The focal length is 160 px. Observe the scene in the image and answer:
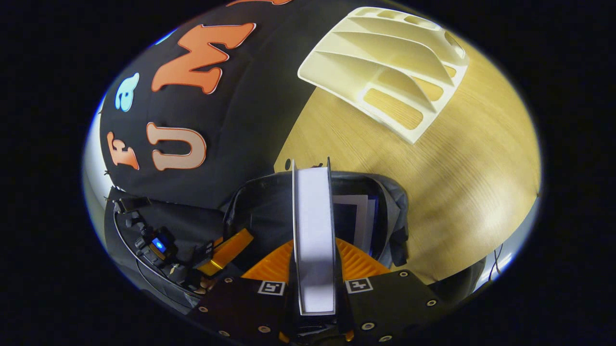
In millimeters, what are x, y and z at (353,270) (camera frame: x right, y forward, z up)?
(29, 82, -71)

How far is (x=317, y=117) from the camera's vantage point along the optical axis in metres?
0.528

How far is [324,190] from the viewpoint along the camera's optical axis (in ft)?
0.431

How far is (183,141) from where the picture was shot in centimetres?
47.4

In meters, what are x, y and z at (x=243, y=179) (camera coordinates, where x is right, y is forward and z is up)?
(-0.381, 0.845, -0.020)

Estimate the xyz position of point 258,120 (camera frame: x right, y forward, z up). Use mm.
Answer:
(-214, 586, 270)

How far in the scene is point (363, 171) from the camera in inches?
13.49

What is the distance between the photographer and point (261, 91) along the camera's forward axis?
481mm

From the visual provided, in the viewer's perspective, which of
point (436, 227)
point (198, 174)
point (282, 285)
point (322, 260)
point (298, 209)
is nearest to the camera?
point (282, 285)

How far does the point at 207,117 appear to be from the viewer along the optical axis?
0.464m

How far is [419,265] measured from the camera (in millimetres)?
186

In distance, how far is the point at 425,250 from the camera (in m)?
0.188

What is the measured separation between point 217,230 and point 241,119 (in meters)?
0.695

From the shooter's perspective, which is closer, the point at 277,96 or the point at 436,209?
the point at 436,209

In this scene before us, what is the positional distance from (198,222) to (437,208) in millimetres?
1017

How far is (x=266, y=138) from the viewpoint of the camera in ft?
2.253

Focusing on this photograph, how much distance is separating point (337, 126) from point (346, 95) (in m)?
0.120

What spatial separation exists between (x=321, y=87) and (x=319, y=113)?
11.88 inches

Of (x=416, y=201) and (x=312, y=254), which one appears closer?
(x=312, y=254)

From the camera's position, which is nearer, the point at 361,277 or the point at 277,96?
the point at 361,277

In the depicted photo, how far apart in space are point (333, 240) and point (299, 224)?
32 mm

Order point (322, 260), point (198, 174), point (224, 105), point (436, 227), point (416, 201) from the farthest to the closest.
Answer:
point (198, 174) > point (224, 105) > point (416, 201) > point (436, 227) > point (322, 260)

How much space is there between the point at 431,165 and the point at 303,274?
10.40 inches
